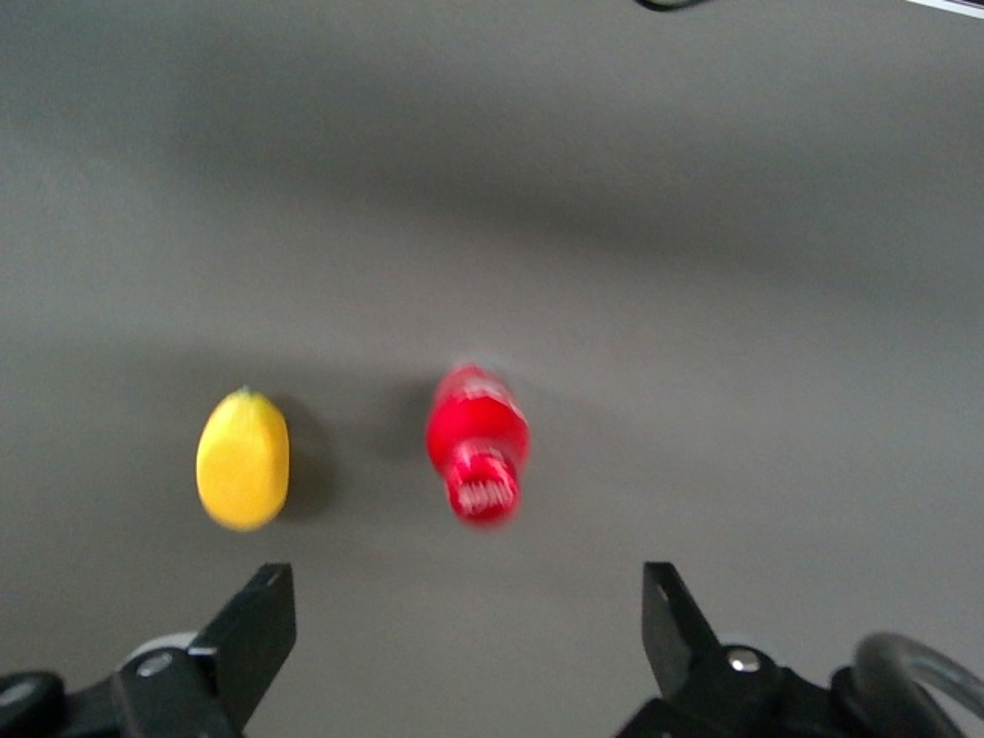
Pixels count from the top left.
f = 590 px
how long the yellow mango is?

86 mm

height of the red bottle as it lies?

180 mm

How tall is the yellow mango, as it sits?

43 mm

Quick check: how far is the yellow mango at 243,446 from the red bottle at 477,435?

169 mm

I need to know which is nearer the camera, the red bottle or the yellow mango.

The red bottle

